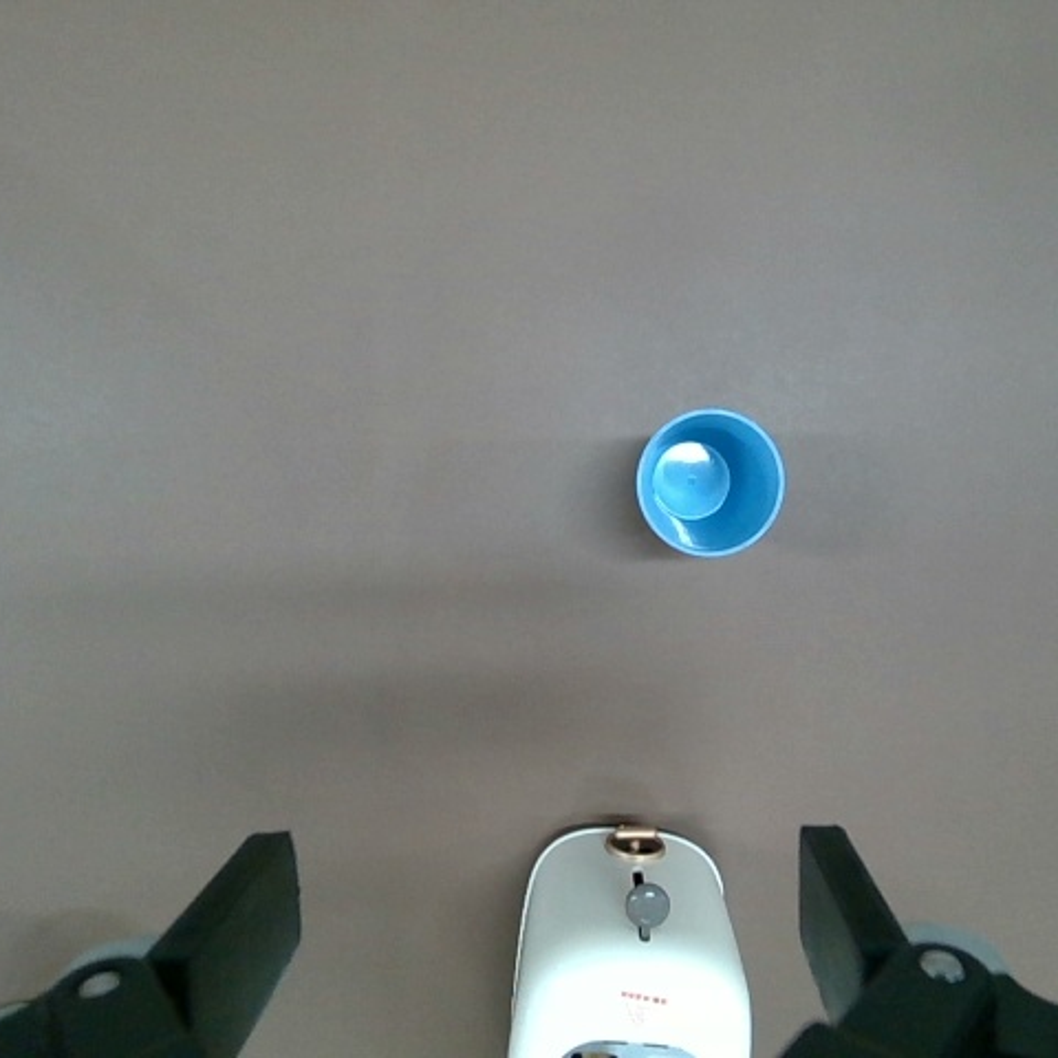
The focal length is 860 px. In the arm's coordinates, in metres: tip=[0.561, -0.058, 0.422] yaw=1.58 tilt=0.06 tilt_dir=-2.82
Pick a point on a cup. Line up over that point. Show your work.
Cup: at (710, 483)
Spot straight below the gripper: (595, 583)
Gap right in the picture: about 0.078 m
Gap up in the picture: about 0.067 m
Picture right, in the arm's axes = (cos(yaw), sin(yaw)) = (cos(1.58), sin(1.58)) = (-0.009, 1.000)
Picture up, in the arm's axes = (-sin(yaw), cos(yaw)) = (-1.000, -0.009)
Move = gap right * picture right + gap up * picture up = 0.078 * (-0.009, 1.000) + 0.067 * (-1.000, -0.009) = (-0.068, 0.077) m
Goal = tip + move = (0.561, -0.058) + (-0.068, 0.077) = (0.493, 0.019) m
Distance to move = sqrt((-0.068)^2 + 0.077^2) = 0.103 m
Lined up to begin with (within 0.02 m)? 0.103 >= 0.02, so no
